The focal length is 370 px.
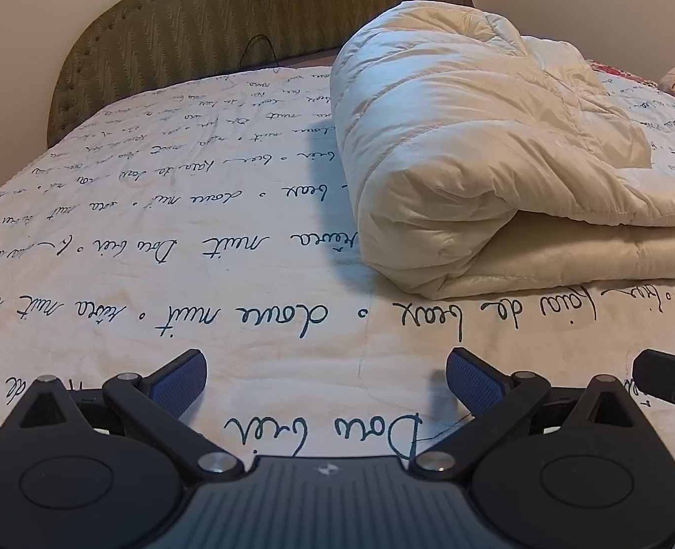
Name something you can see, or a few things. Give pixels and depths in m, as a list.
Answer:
- green padded headboard (231, 17): 0.859 m
- script-printed bedsheet (182, 251): 0.239 m
- folded cream duvet (480, 156): 0.152 m

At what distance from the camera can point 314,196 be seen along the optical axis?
0.28 m

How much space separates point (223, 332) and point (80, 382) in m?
0.09

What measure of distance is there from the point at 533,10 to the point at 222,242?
2.18 metres

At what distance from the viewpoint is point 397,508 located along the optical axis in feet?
0.17

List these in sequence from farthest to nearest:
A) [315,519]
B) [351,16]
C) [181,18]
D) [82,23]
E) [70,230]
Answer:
[351,16], [181,18], [82,23], [70,230], [315,519]

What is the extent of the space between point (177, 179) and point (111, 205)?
0.229 ft

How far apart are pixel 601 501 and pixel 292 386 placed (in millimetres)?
135

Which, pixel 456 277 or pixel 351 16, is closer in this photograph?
pixel 456 277

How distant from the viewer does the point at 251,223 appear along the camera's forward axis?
0.849 feet

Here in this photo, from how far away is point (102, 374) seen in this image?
0.529 feet

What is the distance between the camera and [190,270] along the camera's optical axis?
22.3 cm

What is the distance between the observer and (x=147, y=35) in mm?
730

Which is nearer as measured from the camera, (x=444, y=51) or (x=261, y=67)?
(x=444, y=51)

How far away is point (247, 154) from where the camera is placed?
35.2 centimetres

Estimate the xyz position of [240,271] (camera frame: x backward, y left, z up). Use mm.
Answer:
(-221, 59, 2)

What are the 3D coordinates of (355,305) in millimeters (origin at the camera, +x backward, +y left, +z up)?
(-195, -9, -16)

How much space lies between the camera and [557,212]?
0.549ft
